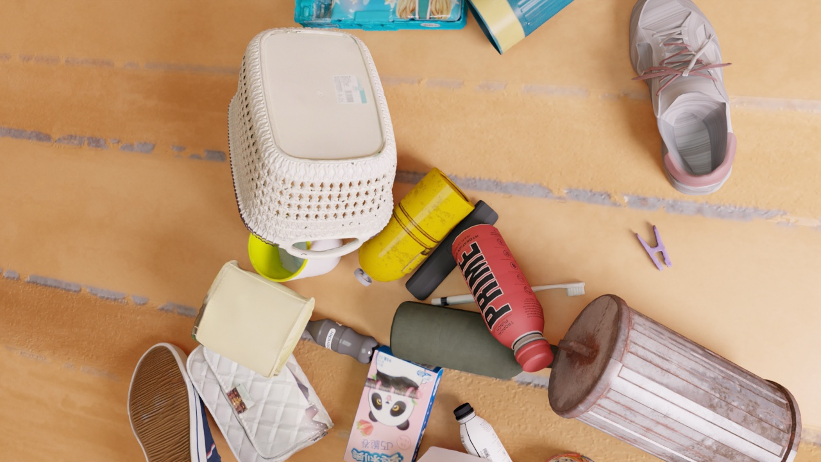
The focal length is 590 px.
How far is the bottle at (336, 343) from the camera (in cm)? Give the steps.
Edge pixels: (306, 325), (373, 352)
Physical span ≈ 9.4 cm
Span in the image = sqrt((373 - 306)^2 + (352 - 325)^2) = 72 px
Distance = focal length * physical span / span in the image = 590 * 9.4 / 72 = 77.0 cm
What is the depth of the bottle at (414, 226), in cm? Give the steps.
Edge pixels: (454, 183), (360, 281)
Physical span ≈ 16.7 cm
Span in the image = sqrt((454 - 360)^2 + (281 - 183)^2) = 136 px
Distance = focal length * physical span / span in the image = 590 * 16.7 / 136 = 72.4 cm
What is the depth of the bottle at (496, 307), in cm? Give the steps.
Edge pixels: (467, 228), (543, 369)
Physical span ≈ 17.6 cm
Span in the image = sqrt((543 - 467)^2 + (369 - 228)^2) = 160 px
Distance = focal length * physical span / span in the image = 590 * 17.6 / 160 = 64.9 cm
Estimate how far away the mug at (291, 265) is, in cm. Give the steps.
Edge pixels: (248, 254), (340, 260)
Physical span ≈ 11.6 cm
Span in the image = sqrt((340 - 248)^2 + (260 - 254)^2) = 92 px
Distance = focal length * physical span / span in the image = 590 * 11.6 / 92 = 74.4 cm
